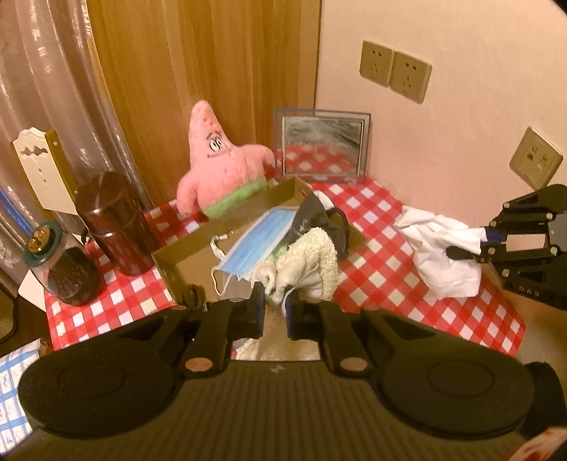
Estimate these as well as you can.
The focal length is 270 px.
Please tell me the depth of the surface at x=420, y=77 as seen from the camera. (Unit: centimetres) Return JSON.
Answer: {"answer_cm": 39.7}
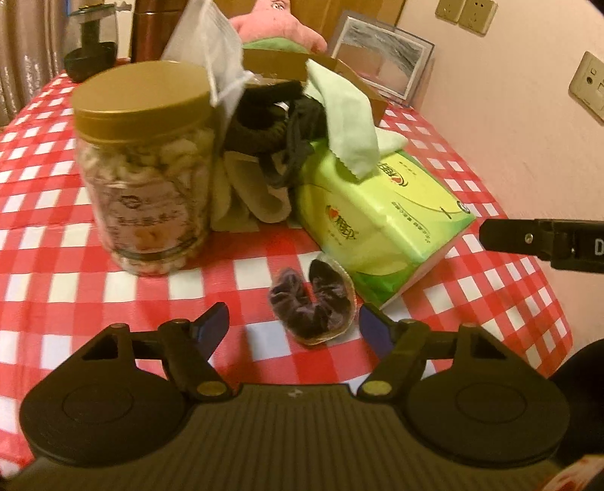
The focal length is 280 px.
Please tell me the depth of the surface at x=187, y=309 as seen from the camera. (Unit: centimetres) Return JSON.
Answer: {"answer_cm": 18.9}
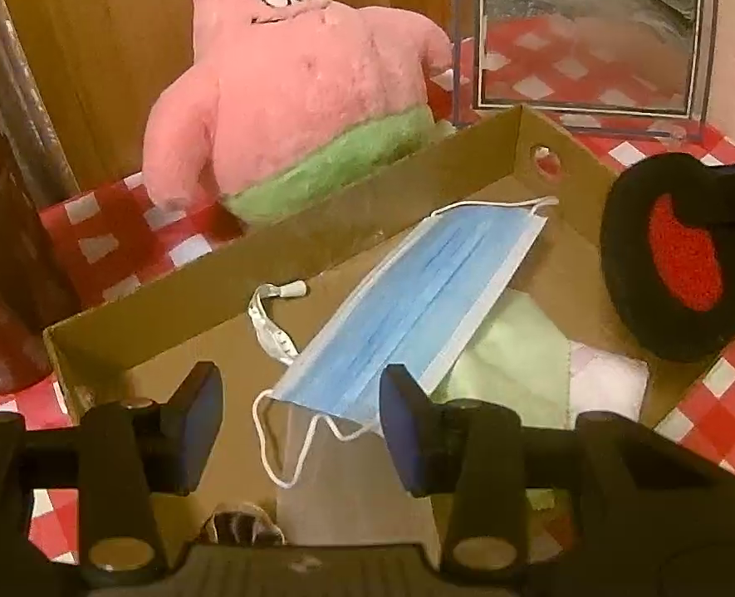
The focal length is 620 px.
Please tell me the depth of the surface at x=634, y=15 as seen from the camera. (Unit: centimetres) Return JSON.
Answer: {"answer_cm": 40.7}
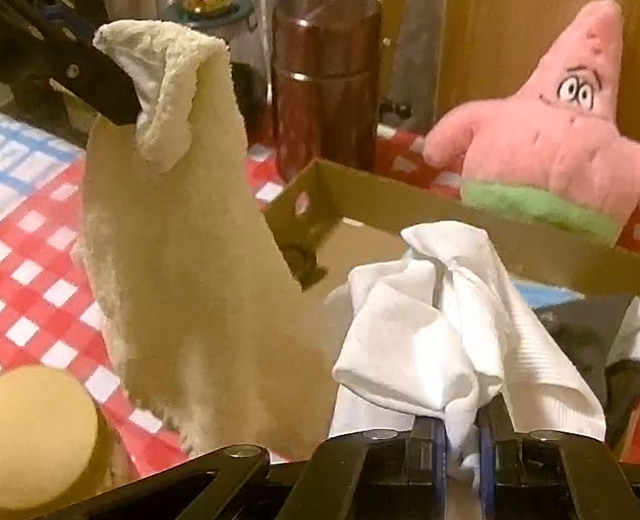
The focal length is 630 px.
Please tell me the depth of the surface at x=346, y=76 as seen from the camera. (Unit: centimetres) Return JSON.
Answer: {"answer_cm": 58.0}
